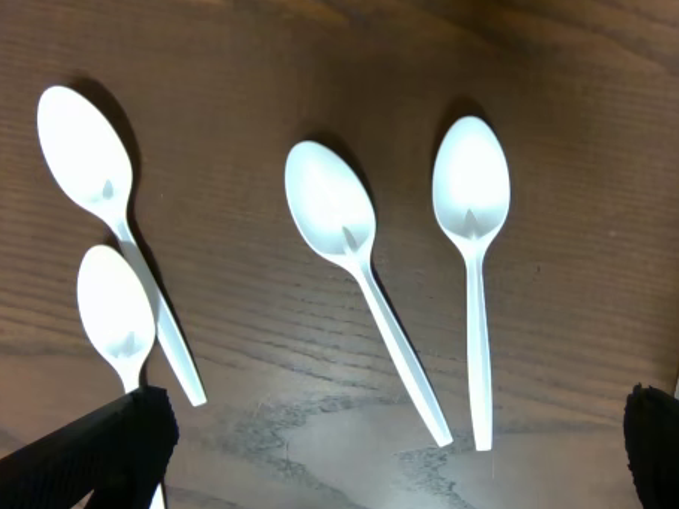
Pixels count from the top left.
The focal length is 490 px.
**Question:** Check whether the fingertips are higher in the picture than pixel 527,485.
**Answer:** Yes.

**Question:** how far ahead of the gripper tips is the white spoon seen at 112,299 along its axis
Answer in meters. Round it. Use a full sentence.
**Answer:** The fingertips would draw even with the white spoon seen at 112,299 after a forward move of 0.13 meters.

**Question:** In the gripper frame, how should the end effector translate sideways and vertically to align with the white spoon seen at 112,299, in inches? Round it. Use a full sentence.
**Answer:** To center the white spoon seen at 112,299 on the tool axis, the gripper moves 5 inches left and 2 inches down.

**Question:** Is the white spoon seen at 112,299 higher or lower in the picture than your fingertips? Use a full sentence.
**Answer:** The white spoon seen at 112,299 is higher in the picture.

